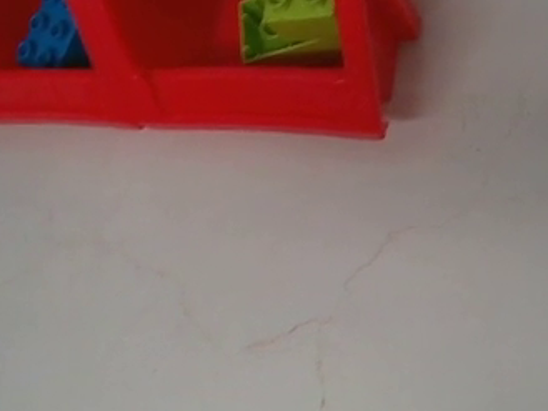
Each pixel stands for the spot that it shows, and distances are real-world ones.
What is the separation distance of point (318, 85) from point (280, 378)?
0.413ft

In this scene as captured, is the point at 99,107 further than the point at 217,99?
Yes

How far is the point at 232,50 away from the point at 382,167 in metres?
0.100

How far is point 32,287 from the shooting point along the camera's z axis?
368 mm

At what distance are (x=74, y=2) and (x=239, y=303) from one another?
14.3 cm

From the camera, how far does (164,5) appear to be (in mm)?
304

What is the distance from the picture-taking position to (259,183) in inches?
12.32

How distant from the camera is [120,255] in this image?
13.52 inches

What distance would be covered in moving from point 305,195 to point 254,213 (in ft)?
0.090

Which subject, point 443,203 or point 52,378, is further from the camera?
point 52,378

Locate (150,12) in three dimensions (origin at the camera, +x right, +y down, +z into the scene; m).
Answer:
(-0.052, -0.083, 0.299)

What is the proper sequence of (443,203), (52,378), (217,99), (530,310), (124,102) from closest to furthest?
(530,310) → (443,203) → (217,99) → (124,102) → (52,378)

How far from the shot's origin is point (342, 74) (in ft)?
0.838

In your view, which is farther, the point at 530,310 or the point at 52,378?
the point at 52,378

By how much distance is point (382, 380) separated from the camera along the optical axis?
26.2 centimetres

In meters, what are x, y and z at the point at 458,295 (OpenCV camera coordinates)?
(0.074, 0.036, 0.255)

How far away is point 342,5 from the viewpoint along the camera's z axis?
0.230m

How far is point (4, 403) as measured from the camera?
0.359 meters

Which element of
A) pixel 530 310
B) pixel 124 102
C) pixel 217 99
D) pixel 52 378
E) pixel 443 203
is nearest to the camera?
pixel 530 310

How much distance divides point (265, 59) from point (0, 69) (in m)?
0.151

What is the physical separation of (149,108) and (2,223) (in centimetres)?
13.3

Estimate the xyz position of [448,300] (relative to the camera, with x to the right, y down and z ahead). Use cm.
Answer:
(7.0, 3.8, 25.6)

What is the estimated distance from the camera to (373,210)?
28.1cm
